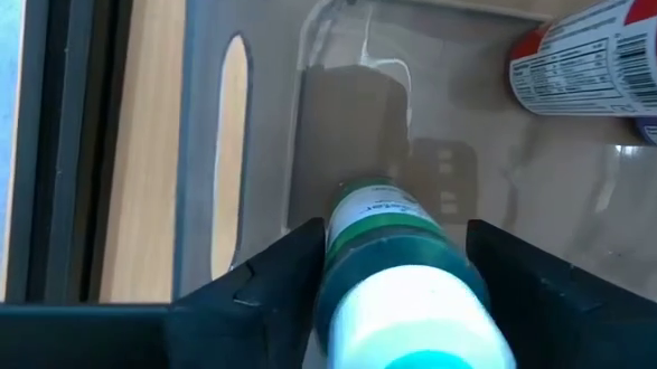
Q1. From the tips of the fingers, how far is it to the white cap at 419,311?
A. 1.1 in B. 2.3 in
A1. B

